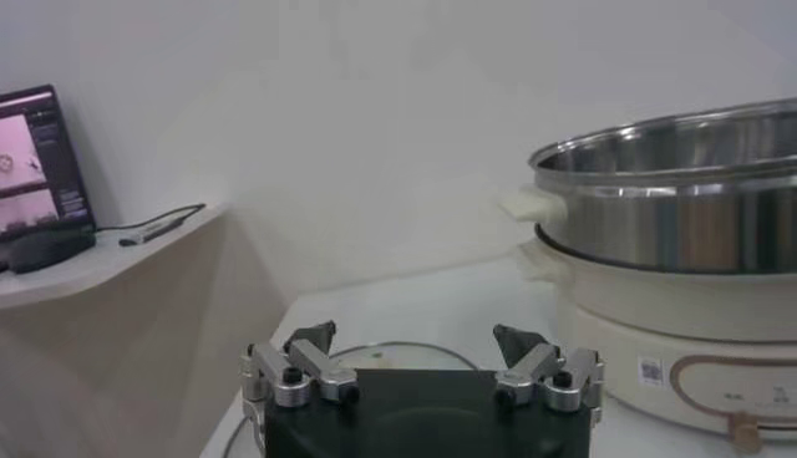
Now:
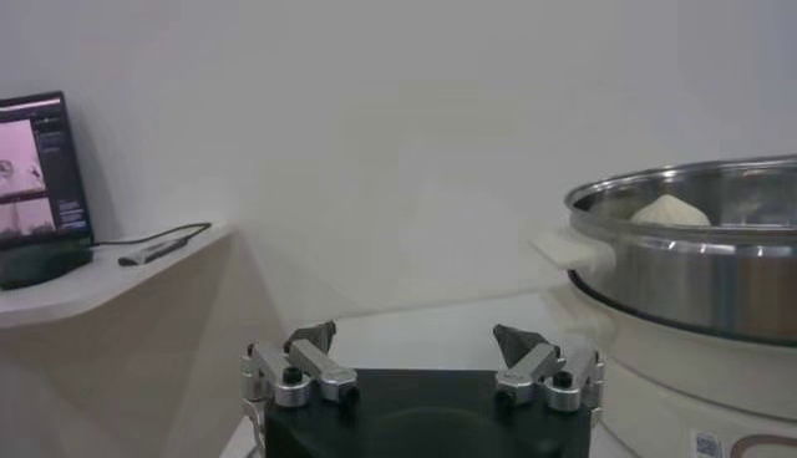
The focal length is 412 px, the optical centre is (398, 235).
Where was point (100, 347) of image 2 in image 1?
[111, 329]
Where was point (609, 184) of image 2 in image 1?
[572, 145]
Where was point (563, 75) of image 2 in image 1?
[536, 40]
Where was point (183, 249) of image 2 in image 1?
[180, 228]
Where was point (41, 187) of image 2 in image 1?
[41, 179]
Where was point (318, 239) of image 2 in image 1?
[308, 214]
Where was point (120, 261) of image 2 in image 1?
[121, 243]
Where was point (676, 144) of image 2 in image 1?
[650, 102]
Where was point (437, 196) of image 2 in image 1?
[420, 166]
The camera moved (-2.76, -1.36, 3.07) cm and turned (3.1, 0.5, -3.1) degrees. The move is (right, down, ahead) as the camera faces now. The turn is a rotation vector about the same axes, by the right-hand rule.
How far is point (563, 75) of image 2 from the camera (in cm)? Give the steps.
Match in image 1: (536, 40)
Lens distortion: small
Corrected for the turn = (536, 40) rotated by (-3.1, -0.5, 3.1) degrees = (538, 75)
Parallax in x = 538 - 563 = -25 px
Pixels from centre = 538 - 398 = 140 px
Depth = (focal length · move right - pixels from centre · move ahead) / parallax = (412 · (-2.76) - 140 · 3.07) / (-25) = (-1137.12 - 429.8) / (-25) = -1566.92 / (-25) = 62.7 cm
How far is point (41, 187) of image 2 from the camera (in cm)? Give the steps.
Match in image 1: (41, 179)
Lens distortion: small
Corrected for the turn = (41, 179) rotated by (-3.1, -0.5, 3.1) degrees = (40, 182)
Parallax in y = 182 - 187 = -5 px, too small to triangulate
Depth ≈ 67.4 cm
